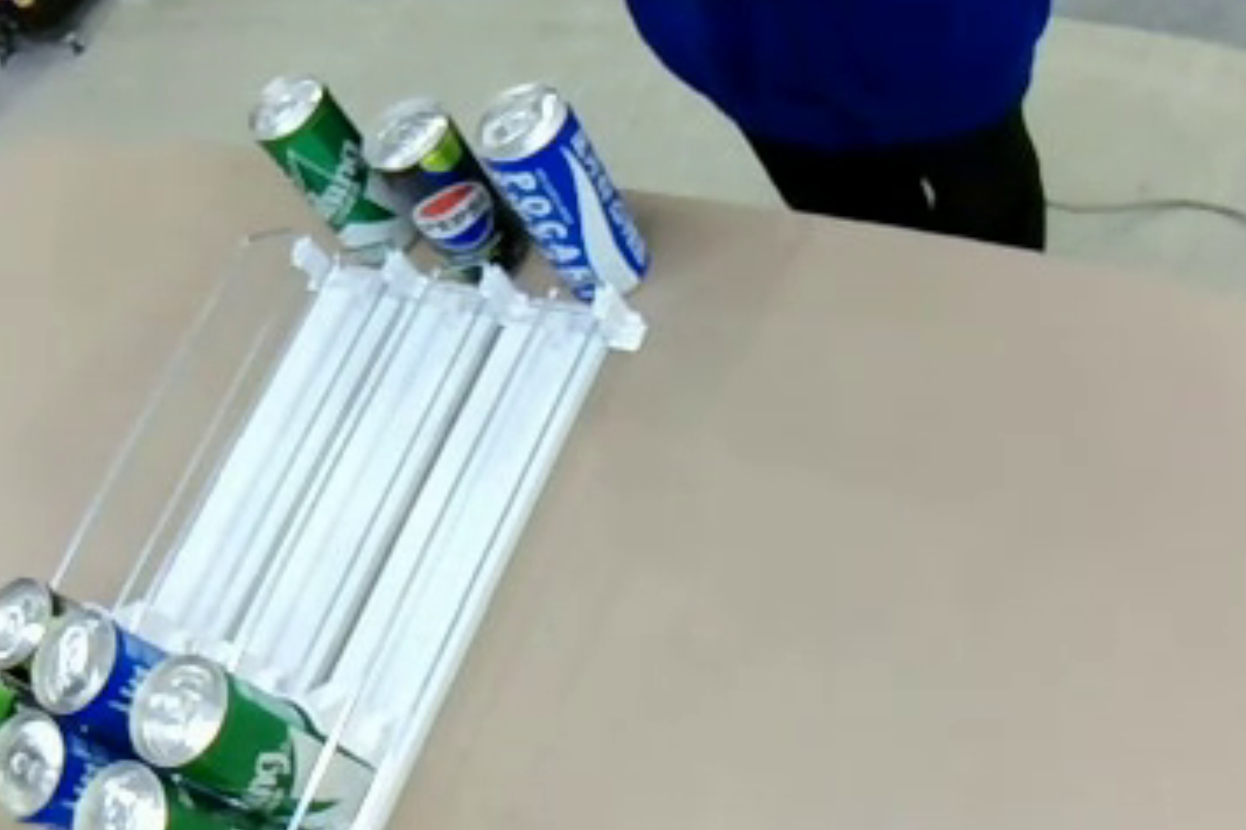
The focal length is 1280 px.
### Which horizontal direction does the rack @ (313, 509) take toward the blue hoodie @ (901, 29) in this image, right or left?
Right.

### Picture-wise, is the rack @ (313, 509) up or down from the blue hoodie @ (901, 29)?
Down.

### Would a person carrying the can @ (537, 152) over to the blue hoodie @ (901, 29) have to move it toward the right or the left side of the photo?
Right.

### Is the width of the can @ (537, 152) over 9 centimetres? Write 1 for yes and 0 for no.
0

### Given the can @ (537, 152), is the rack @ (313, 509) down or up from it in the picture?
Down.

